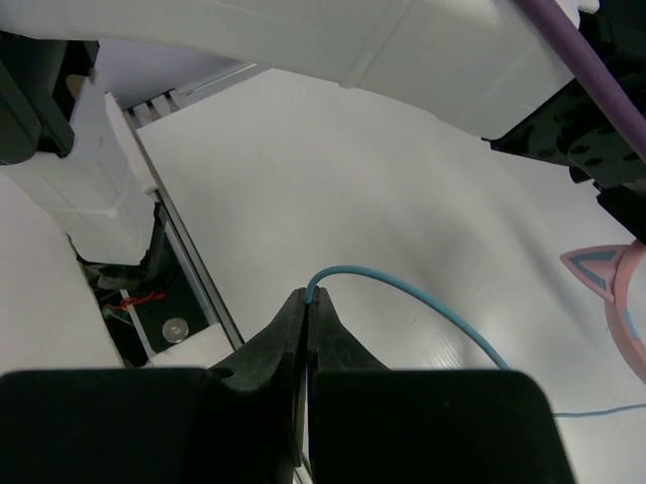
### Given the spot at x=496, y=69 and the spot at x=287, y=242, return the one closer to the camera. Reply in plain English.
The spot at x=496, y=69 is closest.

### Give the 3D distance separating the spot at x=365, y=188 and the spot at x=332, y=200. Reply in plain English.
They're about 4.9 centimeters apart.

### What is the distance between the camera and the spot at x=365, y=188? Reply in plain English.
Looks like 54.3 centimeters.

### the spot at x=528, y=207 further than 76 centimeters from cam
No

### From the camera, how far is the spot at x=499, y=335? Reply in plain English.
It's roughly 48.0 centimeters from the lens.

